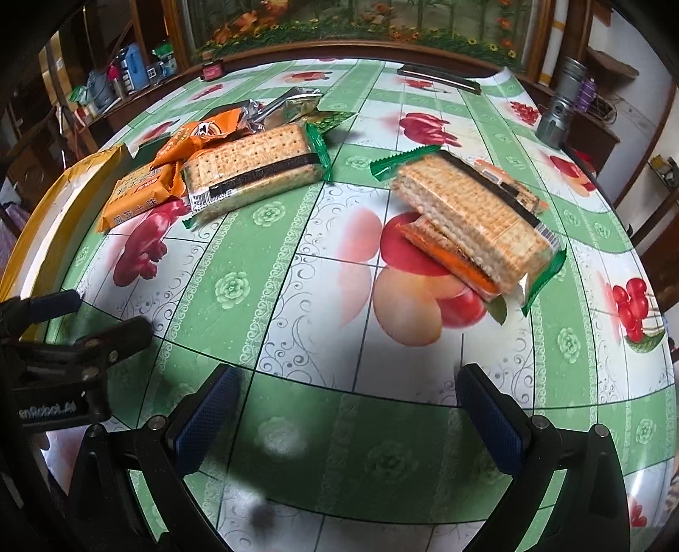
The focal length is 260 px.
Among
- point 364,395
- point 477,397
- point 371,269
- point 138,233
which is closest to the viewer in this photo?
point 477,397

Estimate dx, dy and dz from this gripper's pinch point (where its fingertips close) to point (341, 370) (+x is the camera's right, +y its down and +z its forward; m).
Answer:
(-0.003, -0.001, -0.015)

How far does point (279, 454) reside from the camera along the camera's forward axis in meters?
0.10

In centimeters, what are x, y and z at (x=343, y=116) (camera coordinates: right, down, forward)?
(-0.2, -15.0, 18.6)

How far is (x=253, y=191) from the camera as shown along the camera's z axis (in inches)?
6.03

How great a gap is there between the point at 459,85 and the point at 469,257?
17.33 inches

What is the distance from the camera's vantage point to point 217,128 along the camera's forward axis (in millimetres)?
181

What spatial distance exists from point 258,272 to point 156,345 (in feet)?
0.25

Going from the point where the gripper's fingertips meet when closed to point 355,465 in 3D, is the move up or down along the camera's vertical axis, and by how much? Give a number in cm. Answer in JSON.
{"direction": "down", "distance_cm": 3.6}

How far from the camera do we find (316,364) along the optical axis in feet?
0.38

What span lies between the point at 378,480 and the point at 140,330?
0.458 feet

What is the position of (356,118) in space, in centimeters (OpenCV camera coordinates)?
(1.0, -18.4, 23.3)

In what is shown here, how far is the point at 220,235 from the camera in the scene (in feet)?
0.51

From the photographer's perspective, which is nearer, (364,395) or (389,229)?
(364,395)

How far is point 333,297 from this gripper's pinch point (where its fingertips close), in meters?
0.04

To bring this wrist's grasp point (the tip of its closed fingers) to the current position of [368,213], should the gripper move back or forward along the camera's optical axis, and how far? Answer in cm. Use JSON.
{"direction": "forward", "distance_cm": 3.1}

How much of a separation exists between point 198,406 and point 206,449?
17 mm

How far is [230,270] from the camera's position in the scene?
14.0 cm

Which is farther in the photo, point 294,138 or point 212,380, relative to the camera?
point 294,138

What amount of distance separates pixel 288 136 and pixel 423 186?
0.10 metres

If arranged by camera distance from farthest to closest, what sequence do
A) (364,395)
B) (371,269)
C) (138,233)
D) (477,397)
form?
(138,233), (371,269), (364,395), (477,397)

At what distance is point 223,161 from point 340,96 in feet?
0.73

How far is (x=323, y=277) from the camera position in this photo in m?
0.14

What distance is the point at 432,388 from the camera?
0.11 meters

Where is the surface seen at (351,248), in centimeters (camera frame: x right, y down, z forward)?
(0.3, -2.5, 14.7)

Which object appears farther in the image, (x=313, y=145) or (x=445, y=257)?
(x=313, y=145)

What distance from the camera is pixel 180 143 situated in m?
0.17
